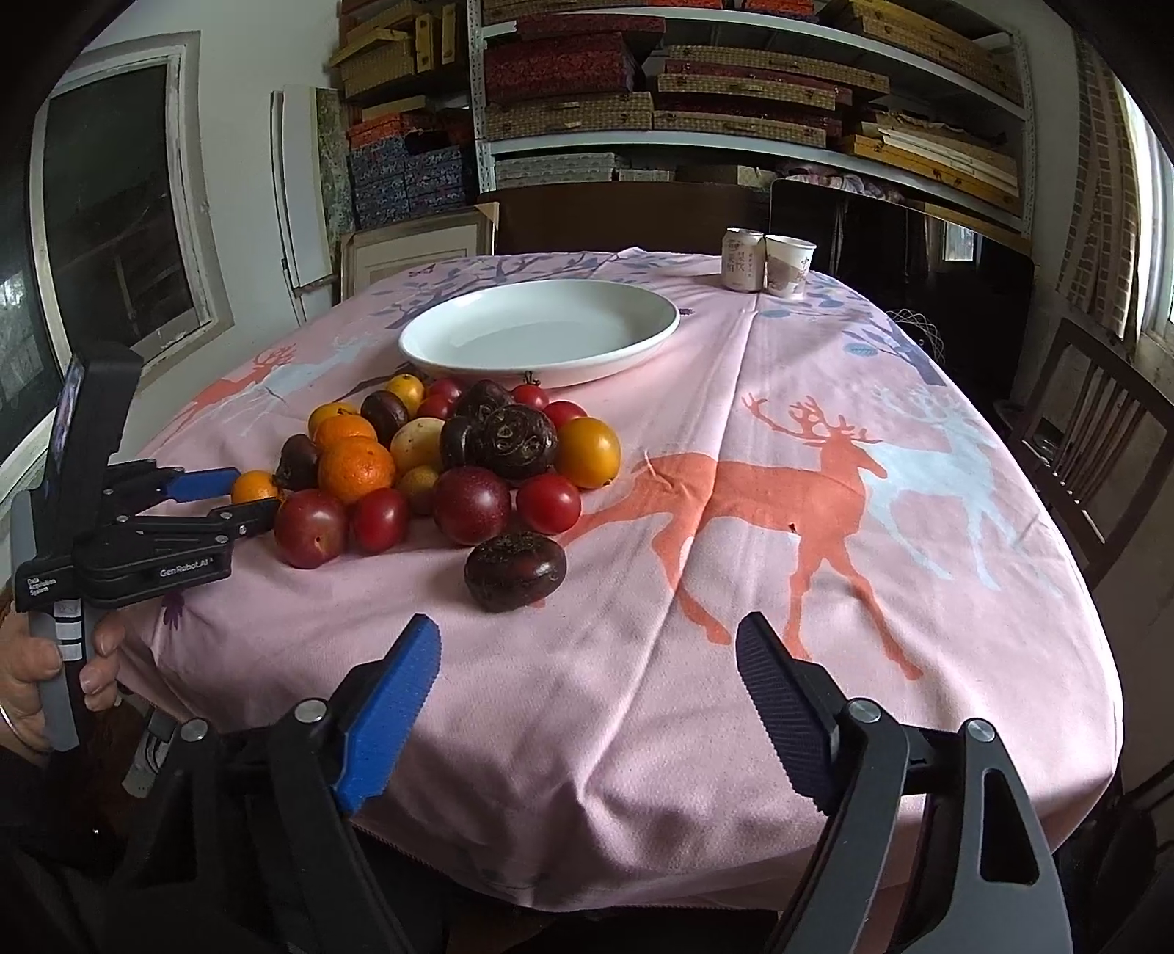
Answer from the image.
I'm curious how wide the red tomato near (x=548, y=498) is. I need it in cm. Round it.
Something like 3 cm.
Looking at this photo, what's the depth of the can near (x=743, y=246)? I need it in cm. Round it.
Around 53 cm.
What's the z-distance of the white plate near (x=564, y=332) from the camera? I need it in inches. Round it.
Looks like 17 in.
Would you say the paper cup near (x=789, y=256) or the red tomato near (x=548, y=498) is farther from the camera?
The paper cup is further away.
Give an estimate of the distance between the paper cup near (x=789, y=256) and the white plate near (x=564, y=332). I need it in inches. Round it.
I get 14 in.
